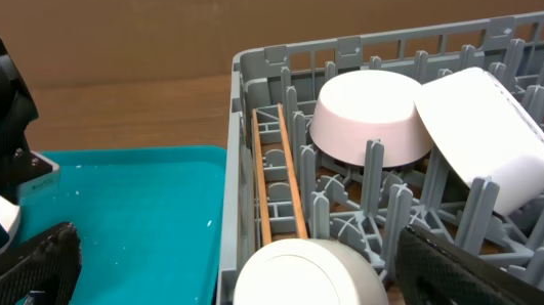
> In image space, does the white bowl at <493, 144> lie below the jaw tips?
no
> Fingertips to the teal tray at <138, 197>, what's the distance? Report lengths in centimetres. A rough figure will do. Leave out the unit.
30
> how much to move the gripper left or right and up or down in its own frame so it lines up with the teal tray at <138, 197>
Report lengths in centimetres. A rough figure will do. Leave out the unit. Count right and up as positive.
[-11, -16]
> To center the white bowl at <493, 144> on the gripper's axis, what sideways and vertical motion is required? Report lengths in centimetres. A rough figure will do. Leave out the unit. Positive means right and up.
[17, -3]
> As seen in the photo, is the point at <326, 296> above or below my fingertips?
below
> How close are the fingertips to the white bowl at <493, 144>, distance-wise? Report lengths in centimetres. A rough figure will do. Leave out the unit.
21
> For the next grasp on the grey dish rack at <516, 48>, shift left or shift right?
right
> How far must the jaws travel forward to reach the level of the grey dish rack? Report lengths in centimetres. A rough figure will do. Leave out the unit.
31
